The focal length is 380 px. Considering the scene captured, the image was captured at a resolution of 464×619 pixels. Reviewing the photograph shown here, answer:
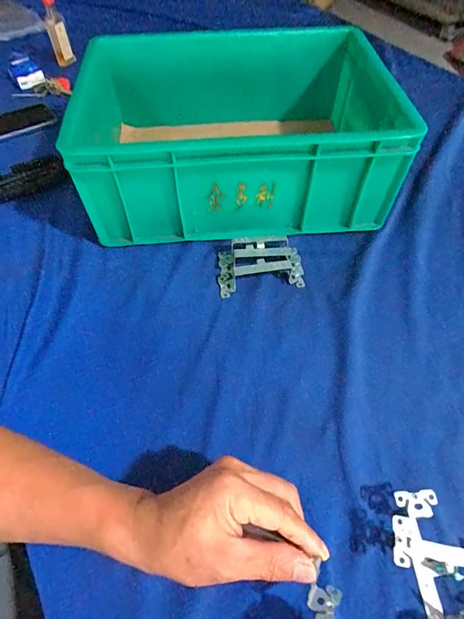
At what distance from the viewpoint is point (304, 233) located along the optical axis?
0.51 metres

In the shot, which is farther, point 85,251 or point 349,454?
point 85,251

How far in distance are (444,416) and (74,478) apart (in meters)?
0.34

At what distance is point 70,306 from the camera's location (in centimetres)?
45.6

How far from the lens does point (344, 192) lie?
1.575 feet

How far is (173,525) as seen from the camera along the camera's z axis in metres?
0.26

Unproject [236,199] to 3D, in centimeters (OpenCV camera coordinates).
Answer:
(0.6, -13.8, 47.1)

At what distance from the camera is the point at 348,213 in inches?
19.76

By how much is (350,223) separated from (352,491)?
1.097 feet

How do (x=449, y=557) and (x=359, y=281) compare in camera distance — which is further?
(x=359, y=281)

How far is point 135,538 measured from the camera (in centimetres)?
26.4

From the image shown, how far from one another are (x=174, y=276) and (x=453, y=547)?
1.265ft

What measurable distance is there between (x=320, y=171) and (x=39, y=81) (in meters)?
0.63

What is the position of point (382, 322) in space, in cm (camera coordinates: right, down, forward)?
(17.4, 1.5, 43.5)

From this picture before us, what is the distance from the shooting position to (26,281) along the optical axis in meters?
0.47

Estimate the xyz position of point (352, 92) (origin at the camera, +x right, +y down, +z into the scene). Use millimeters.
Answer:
(189, -341, 589)

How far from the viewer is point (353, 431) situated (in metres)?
0.36

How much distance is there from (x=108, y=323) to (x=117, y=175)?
6.65 inches

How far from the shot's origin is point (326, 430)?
367 millimetres

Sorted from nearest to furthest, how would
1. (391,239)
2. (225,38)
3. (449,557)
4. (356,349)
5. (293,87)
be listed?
(449,557)
(356,349)
(391,239)
(225,38)
(293,87)

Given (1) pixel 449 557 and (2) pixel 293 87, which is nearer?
(1) pixel 449 557

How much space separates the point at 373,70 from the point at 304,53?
0.13 metres

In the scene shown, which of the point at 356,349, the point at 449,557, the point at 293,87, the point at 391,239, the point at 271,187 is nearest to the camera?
the point at 449,557
